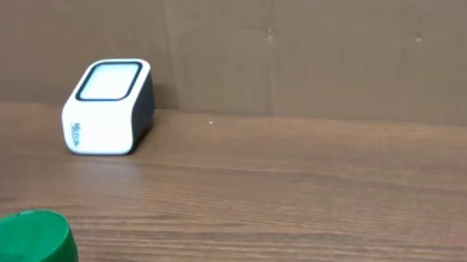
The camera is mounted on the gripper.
- gripper opening for the white barcode scanner: 113 mm
